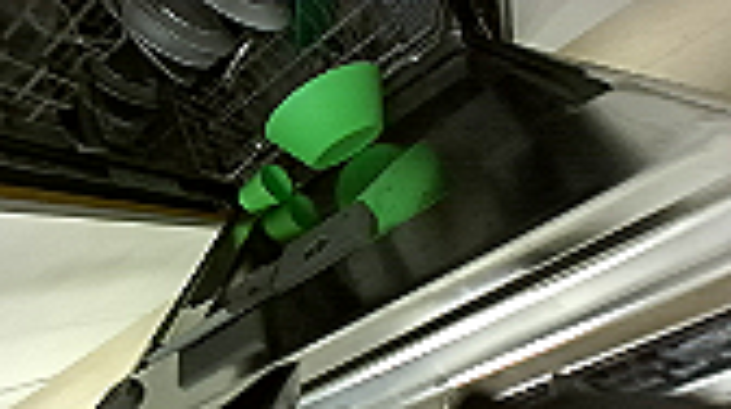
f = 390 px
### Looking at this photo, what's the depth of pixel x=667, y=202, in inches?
6.1 inches

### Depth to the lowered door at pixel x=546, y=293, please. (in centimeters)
16.8 centimeters

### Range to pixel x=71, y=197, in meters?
0.517 meters

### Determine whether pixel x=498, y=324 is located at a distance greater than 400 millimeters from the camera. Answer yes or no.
No

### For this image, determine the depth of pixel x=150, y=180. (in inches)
23.9 inches

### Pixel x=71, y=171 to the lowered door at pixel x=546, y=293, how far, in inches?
23.5 inches

